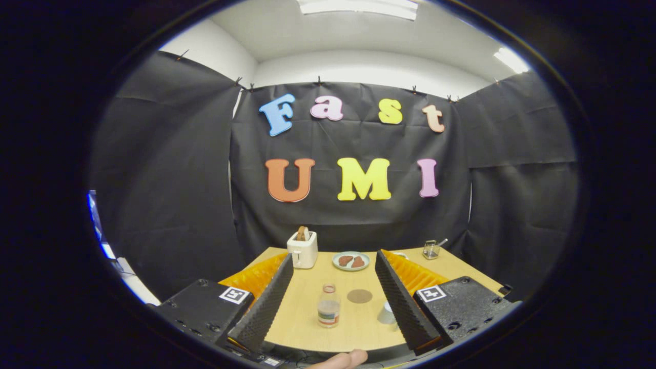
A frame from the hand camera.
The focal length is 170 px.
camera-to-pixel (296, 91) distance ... 1.07 m.
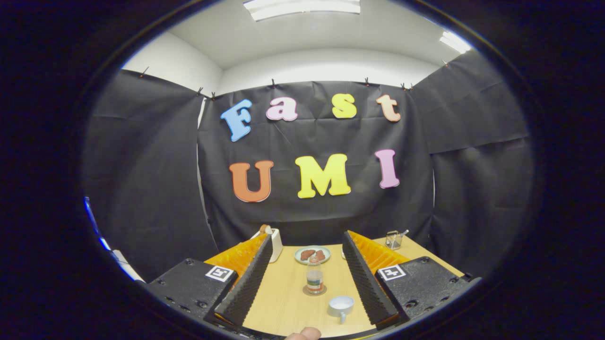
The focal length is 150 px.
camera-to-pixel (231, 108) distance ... 1.05 m.
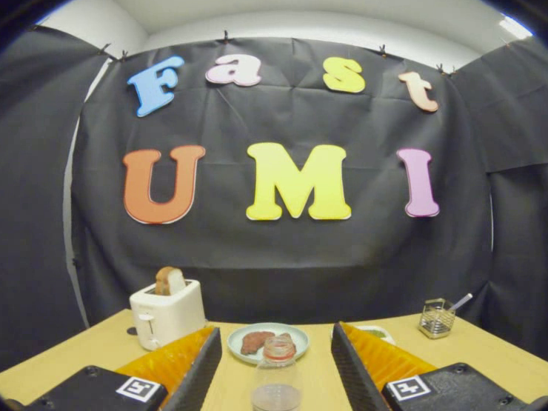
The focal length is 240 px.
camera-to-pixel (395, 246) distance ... 0.76 m.
